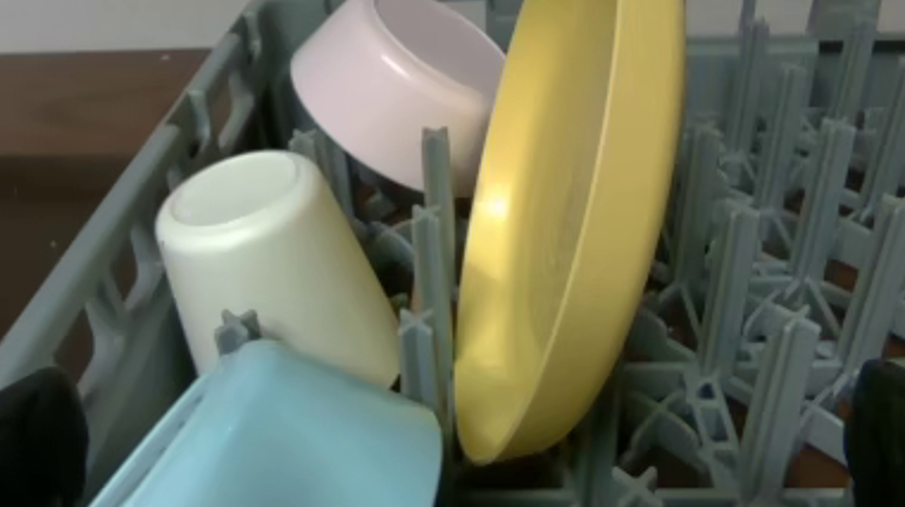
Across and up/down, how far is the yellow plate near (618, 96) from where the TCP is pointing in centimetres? Right by 3.5 cm, then up by 1.3 cm
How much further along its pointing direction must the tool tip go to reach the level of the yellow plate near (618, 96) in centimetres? 8.3 cm
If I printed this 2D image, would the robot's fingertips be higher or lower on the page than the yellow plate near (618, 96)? Lower
